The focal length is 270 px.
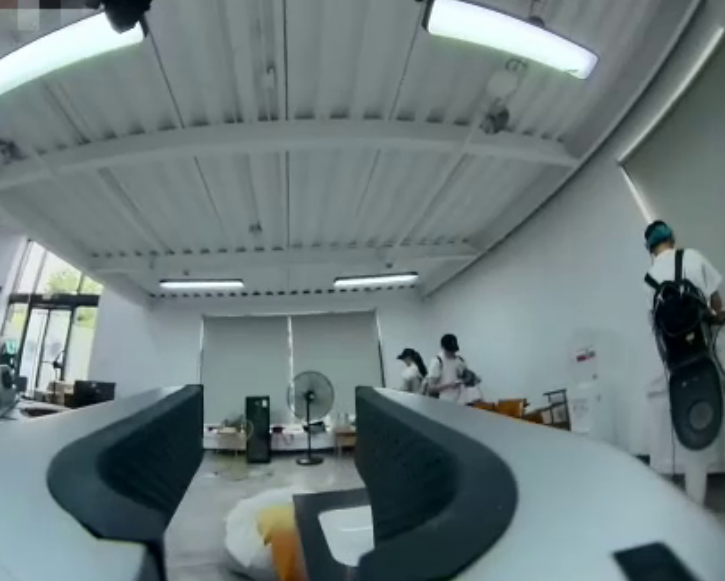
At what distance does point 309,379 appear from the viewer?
14.241ft

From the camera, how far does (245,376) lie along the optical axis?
4.520 metres

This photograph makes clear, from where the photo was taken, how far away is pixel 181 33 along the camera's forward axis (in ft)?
2.613

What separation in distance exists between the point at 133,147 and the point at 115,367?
4729 mm

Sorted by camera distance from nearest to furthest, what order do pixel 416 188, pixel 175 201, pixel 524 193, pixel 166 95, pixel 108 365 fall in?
1. pixel 166 95
2. pixel 175 201
3. pixel 416 188
4. pixel 524 193
5. pixel 108 365

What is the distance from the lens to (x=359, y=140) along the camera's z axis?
1639mm

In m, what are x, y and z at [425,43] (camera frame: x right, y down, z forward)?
(0.468, -1.391, 1.237)

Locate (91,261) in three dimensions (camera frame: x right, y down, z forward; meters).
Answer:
(-3.643, -0.279, 2.486)

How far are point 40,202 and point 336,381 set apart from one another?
5183 millimetres

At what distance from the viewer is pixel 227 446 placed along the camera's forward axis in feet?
12.798

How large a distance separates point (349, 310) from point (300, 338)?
42.80 inches

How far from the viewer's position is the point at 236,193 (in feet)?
7.102

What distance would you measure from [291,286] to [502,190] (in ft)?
11.712

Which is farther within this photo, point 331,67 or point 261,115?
point 261,115

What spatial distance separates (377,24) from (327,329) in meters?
4.733

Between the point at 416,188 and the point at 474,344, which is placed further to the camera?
the point at 474,344

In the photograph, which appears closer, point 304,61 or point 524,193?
point 304,61

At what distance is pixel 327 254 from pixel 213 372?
3121 millimetres

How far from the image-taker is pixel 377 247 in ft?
11.978

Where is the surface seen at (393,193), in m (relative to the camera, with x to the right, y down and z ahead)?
(0.336, -0.940, 2.621)

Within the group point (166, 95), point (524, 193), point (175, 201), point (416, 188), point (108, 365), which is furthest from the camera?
point (108, 365)

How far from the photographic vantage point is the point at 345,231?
10.403 feet

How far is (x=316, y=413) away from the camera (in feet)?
13.915
